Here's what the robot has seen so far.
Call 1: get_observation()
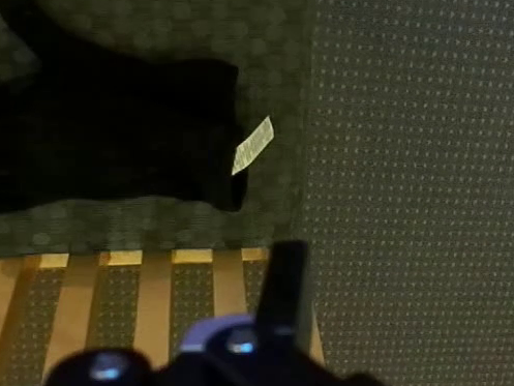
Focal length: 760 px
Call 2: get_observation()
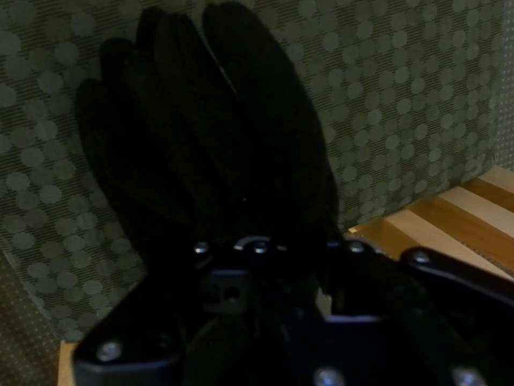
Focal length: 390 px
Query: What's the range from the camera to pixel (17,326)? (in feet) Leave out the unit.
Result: 3.2
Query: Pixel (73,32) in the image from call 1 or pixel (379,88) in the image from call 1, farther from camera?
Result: pixel (379,88) in the image from call 1
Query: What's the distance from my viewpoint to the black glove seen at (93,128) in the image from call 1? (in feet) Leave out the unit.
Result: 2.0
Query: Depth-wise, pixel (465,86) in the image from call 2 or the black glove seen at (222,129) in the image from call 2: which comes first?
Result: black glove seen at (222,129) in the image from call 2
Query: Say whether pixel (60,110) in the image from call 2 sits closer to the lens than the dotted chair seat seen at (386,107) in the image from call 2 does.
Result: Yes
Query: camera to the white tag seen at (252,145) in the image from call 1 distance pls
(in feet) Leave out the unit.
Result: 2.1
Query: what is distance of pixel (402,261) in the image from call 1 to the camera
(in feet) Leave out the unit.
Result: 5.1
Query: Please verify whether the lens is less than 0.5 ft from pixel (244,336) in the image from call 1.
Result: Yes
